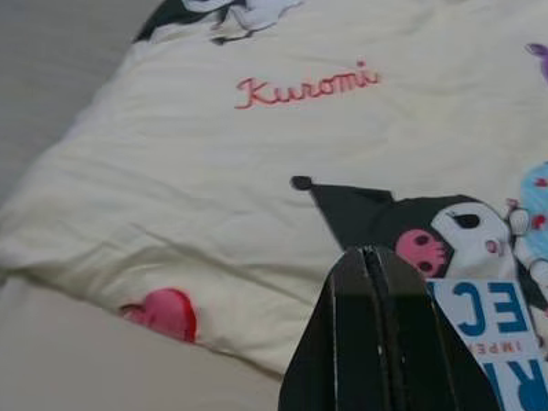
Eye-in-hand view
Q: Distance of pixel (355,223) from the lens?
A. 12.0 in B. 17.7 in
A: B.
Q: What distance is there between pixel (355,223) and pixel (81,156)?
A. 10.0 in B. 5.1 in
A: A.
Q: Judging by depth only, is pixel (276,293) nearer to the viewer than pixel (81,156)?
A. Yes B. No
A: A.
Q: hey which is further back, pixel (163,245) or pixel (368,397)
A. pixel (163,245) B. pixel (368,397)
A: A.
